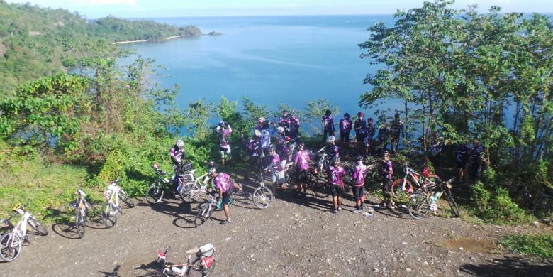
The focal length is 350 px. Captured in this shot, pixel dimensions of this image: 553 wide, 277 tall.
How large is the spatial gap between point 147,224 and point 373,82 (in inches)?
301

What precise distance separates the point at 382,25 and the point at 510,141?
633 cm

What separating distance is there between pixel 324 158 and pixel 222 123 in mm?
3816

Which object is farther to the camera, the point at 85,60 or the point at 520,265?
the point at 85,60

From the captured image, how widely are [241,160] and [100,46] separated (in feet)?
38.0

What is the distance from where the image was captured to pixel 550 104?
366 inches

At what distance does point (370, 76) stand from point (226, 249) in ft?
24.0

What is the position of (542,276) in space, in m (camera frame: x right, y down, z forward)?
(5.18, 2.69, 6.75)

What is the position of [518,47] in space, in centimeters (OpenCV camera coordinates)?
(721, -271, 1029)

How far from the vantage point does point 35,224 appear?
8484 millimetres

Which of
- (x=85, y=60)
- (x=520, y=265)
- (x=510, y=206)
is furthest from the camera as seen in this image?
(x=85, y=60)

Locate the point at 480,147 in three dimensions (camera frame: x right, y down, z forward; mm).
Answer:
(6327, 275, 10727)

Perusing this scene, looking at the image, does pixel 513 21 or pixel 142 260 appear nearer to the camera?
pixel 142 260

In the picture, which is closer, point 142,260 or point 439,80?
point 142,260

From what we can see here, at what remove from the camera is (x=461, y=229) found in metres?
8.69

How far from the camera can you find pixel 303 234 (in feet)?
27.9

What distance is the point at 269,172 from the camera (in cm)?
1073

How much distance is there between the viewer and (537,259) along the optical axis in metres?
7.34

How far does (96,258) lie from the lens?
7.80 m

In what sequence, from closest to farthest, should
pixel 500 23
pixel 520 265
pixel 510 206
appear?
pixel 520 265, pixel 510 206, pixel 500 23

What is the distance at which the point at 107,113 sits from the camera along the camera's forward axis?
14.2 m

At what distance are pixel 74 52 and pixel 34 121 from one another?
31.6ft

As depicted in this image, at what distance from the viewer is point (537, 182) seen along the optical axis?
9789 mm
